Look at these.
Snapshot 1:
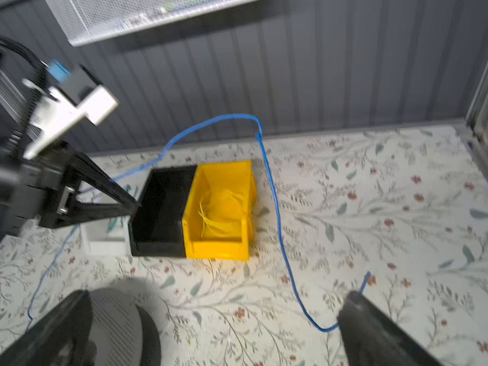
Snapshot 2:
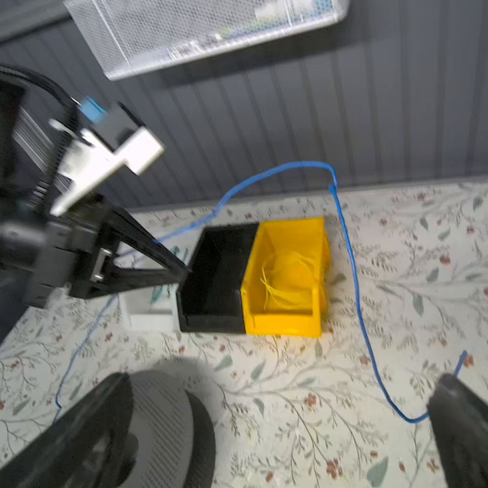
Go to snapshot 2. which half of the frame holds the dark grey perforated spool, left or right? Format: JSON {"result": "left"}
